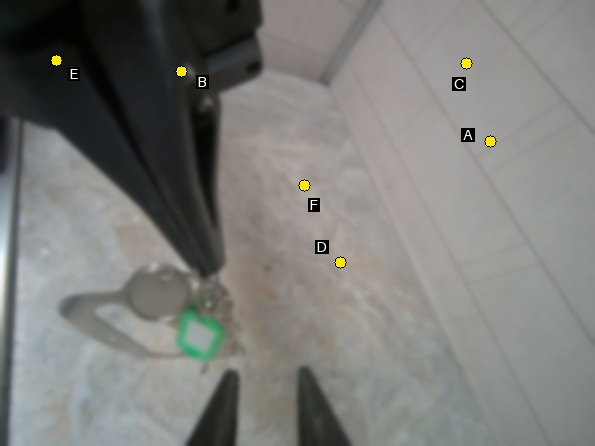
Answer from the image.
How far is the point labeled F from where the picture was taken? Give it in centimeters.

About 56.8 cm.

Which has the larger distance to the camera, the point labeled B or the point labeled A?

The point labeled A.

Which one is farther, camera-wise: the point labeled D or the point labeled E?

The point labeled D.

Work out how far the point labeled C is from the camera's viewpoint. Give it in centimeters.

About 58.6 cm.

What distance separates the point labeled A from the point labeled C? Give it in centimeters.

About 16.1 cm.

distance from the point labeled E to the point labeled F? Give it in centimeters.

About 51.6 cm.

